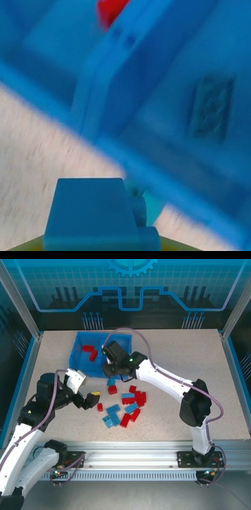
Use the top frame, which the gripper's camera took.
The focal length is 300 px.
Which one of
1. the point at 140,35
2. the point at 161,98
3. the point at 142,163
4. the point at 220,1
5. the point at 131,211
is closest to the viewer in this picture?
the point at 131,211

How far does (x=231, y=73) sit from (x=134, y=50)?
0.14 meters

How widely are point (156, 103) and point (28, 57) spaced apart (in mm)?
147

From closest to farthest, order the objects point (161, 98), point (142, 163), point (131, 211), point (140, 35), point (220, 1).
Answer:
point (131, 211), point (140, 35), point (142, 163), point (161, 98), point (220, 1)

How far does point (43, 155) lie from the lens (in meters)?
0.29

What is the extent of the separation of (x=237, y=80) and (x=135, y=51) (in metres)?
0.14

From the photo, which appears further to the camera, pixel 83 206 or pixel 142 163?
pixel 142 163

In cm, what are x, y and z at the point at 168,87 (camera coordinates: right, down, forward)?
(4.2, -3.7, 29.9)

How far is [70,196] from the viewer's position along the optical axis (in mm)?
79

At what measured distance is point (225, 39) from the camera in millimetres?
310

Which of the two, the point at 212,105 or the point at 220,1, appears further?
the point at 220,1

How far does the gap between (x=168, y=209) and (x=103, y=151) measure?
8.6 cm

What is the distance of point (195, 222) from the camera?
21.8 centimetres

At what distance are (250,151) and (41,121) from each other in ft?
0.66

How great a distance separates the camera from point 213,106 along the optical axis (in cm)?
27.5

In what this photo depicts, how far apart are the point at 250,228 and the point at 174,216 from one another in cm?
7.2

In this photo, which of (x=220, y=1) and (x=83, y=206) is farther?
(x=220, y=1)

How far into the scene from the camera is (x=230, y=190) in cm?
26.8

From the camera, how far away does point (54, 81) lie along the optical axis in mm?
307

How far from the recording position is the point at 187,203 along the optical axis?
216 millimetres

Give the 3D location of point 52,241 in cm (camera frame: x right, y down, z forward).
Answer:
(-1.5, 2.4, 5.9)

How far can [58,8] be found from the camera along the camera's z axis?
13.13 inches

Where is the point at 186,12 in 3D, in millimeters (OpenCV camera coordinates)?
(49, -91, 249)
